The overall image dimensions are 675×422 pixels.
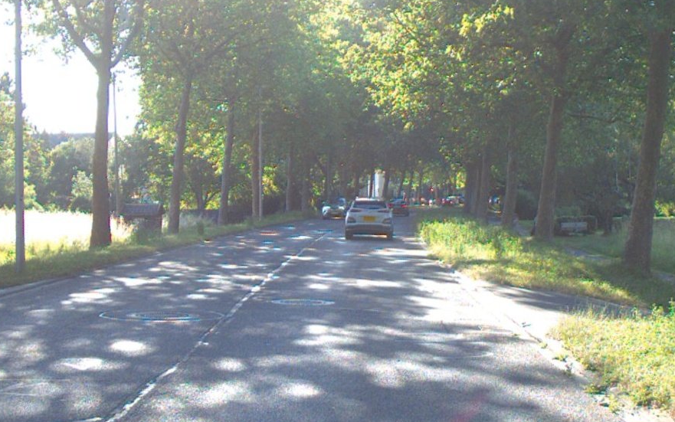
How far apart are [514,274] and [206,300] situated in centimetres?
772

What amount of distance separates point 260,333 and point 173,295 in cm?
557

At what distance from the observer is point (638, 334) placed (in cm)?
1257

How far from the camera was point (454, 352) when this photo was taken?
12.8m

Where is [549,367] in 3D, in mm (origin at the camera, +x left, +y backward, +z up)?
(-1979, -11508, -1392)

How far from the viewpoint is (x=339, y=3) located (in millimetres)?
40835

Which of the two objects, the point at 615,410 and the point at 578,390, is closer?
the point at 615,410

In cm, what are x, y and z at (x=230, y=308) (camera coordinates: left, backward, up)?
(150, -1738, -130)

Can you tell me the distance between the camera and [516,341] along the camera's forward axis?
13736 mm

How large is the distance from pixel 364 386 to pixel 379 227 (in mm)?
35307

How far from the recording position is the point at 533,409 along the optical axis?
925 centimetres

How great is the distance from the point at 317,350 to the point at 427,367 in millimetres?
1582

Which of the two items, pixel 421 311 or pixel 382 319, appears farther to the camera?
pixel 421 311

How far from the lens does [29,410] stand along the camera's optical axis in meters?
9.08

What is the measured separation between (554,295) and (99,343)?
9.59m

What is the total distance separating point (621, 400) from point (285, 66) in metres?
55.4

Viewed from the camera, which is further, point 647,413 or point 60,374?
point 60,374

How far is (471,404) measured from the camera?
372 inches

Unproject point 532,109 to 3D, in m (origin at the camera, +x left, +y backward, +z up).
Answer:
(-8.19, -51.82, 4.05)

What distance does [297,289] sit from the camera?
68.4 feet

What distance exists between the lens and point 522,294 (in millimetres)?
19903

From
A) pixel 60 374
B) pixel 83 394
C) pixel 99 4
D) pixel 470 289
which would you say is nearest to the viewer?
pixel 83 394

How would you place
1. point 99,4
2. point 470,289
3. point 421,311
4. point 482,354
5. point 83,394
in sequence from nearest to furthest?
point 83,394
point 482,354
point 421,311
point 470,289
point 99,4
